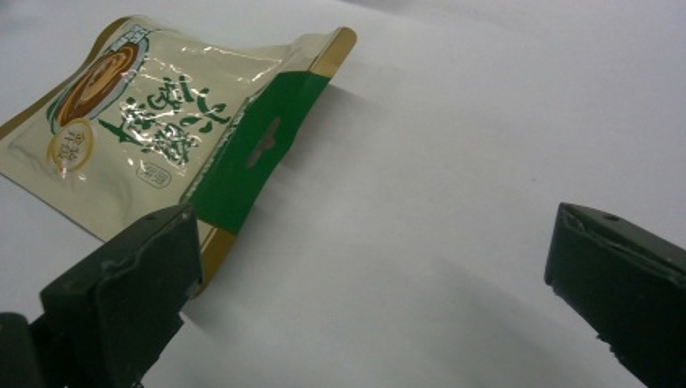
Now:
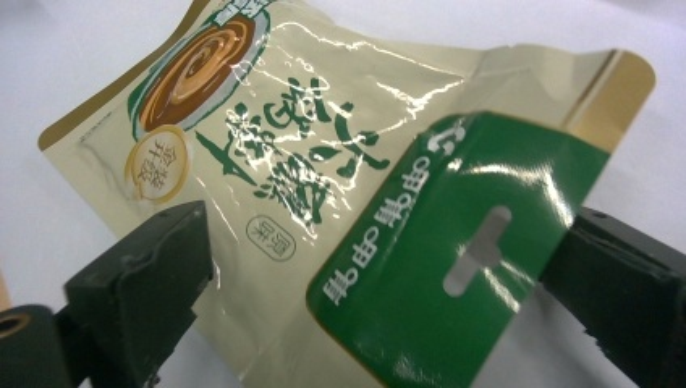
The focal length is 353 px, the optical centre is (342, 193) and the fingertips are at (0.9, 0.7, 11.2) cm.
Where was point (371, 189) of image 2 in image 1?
[219, 135]
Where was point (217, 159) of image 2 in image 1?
[115, 134]
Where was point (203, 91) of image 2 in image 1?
[102, 92]
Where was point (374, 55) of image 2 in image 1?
[220, 56]
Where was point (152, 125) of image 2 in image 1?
[66, 121]
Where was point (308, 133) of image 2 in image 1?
[179, 110]
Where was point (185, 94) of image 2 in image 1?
[89, 96]
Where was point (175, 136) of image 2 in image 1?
[83, 125]
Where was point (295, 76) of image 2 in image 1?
[168, 76]
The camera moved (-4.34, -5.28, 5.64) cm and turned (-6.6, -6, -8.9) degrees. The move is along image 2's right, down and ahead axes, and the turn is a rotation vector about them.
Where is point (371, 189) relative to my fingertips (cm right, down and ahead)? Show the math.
Same point in image 1: (219, 135)
Lens distortion: small
With the camera's turn undone = (219, 135) rotated by (6.6, 6, 8.9) degrees = (270, 79)
Parallax in y = 79 − 189 = -110 px
Pixels from centre = 79 − 193 = -114 px
Depth = (focal length × move down − pixels from centre × move ahead) ÷ parallax = (353 × (-5.28) − (-114) × 5.64) ÷ (-110) = (-1863.84 − (-642.96)) ÷ (-110) = -1220.88 ÷ (-110) = 11.1 cm
Right of the camera = (x − centre x) × depth ÷ focal length = (371 − 342) × 11.1 ÷ 353 = 0.9 cm
Down from the camera = (y − centre y) × depth ÷ focal length = (189 − 193) × 11.1 ÷ 353 = -0.1 cm
Offset = (right, down, depth) − fingertips = (0.9, -0.1, 11.1) − (0.9, 0.7, 11.2) = (0.0, -0.8, -0.1) cm
Between the fingers? yes
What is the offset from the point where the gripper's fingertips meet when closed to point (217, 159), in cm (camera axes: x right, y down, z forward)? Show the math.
Same point in image 1: (115, 134)
Lens distortion: small
With the camera's turn undone = (115, 134) rotated by (6.6, 6, 8.9) degrees = (172, 65)
Parallax in y = 65 − 159 = -94 px
Pixels from centre = 65 − 193 = -128 px
Depth = (focal length × move down − pixels from centre × move ahead) ÷ parallax = (353 × (-5.28) − (-128) × 5.64) ÷ (-94) = (-1863.84 − (-721.92)) ÷ (-94) = -1141.92 ÷ (-94) = 12.1 cm
Right of the camera = (x − centre x) × depth ÷ focal length = (217 − 342) × 12.1 ÷ 353 = -4.3 cm
Down from the camera = (y − centre y) × depth ÷ focal length = (159 − 193) × 12.1 ÷ 353 = -1.2 cm
Offset = (right, down, depth) − fingertips = (-4.3, -1.2, 12.1) − (0.9, 0.7, 11.2) = (-5.2, -1.9, 0.9) cm
Between the fingers? no
